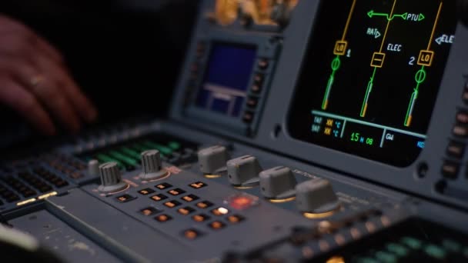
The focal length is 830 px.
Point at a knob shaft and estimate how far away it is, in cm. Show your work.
Location: (315, 196)
Endpoints: (295, 193), (339, 201)
Apparent size = sqrt((339 - 295)**2 + (201 - 193)**2) = 45 px
Actual size ~ 3.2 cm
Distance = focal length * actual size / apparent size = 830 * 3.2 / 45 = 59.0 cm
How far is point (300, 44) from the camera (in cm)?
73.8
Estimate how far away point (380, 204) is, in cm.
61.1
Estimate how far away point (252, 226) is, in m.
0.589
